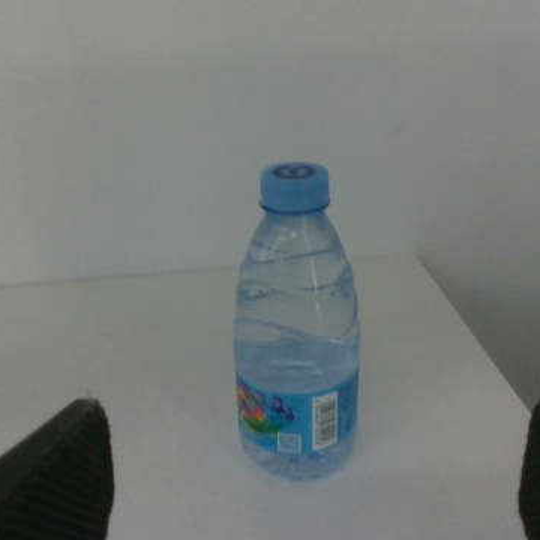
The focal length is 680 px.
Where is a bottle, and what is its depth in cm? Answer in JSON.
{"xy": [296, 323], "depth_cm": 31.6}
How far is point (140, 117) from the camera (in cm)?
51.9
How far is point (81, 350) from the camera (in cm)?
48.1
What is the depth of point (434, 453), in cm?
37.8
